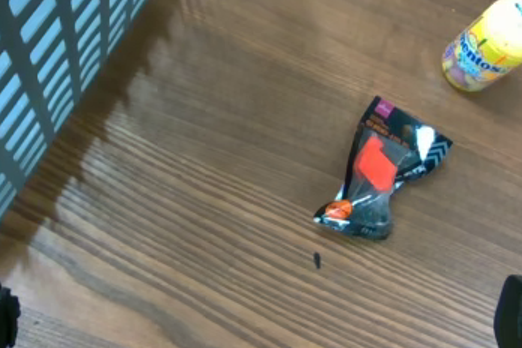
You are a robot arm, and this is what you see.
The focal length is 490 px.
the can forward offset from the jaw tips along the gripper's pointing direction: 33.1 centimetres
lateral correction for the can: 21.5 centimetres right
